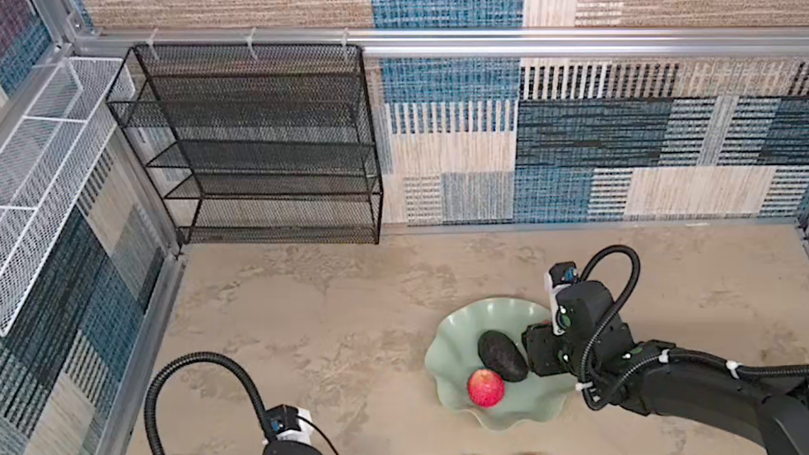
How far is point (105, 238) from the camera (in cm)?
105.6
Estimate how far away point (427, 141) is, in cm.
113.9
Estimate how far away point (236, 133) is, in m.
1.11
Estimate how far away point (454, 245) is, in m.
1.22
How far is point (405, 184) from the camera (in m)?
1.19
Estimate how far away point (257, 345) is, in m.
1.07
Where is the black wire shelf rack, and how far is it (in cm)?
(241, 144), 112.2 cm
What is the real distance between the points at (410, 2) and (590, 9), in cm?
25.6
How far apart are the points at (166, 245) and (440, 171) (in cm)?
53.2
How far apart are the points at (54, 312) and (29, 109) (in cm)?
27.0
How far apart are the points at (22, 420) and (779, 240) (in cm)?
122.3
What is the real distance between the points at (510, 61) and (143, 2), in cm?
52.4
